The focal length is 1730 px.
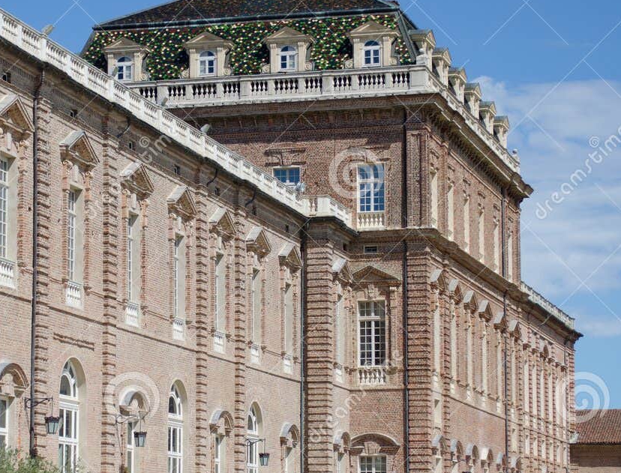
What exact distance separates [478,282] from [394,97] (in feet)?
37.9

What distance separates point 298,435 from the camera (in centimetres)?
5448

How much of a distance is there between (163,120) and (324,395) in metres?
13.5

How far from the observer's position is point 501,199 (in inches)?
2796

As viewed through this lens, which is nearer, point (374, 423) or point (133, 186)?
point (133, 186)

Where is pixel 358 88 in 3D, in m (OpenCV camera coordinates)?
(1.61, -4.93, 58.18)

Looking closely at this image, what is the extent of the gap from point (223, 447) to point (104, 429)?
27.6ft

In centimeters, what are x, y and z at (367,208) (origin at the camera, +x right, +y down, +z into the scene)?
(195, -97, 5914)

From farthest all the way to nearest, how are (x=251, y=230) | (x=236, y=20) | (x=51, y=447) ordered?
1. (x=236, y=20)
2. (x=251, y=230)
3. (x=51, y=447)

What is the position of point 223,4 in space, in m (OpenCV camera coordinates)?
(-3.12, -8.26, 62.04)

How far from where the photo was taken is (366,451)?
58158 mm

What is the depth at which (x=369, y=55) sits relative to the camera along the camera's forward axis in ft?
193

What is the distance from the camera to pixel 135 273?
142 feet

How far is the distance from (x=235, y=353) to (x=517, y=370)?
90.4 feet

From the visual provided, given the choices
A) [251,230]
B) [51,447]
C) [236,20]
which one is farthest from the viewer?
[236,20]

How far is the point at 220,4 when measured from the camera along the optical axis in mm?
62135

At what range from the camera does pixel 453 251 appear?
199 feet

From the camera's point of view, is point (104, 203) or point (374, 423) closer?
point (104, 203)

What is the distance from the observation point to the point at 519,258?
245 feet

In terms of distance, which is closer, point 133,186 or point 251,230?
point 133,186

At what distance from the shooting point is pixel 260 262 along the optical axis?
52.0 meters

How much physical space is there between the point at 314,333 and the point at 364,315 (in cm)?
404

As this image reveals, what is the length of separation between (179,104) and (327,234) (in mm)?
6849
